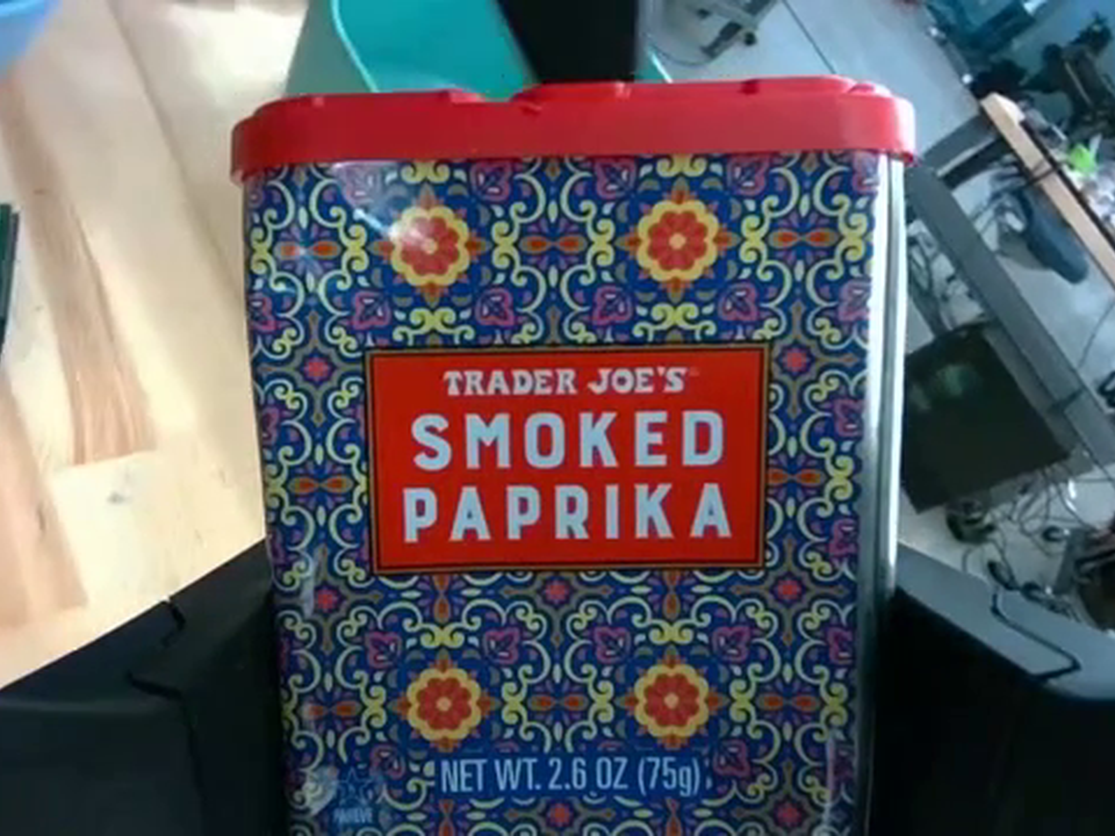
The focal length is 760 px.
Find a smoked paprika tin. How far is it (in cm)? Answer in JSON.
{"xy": [574, 270], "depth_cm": 7.0}
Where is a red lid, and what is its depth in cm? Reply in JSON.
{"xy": [821, 112], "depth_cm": 6.7}
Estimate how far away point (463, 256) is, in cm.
7.0
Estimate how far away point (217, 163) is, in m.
0.37
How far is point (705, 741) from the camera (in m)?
0.07
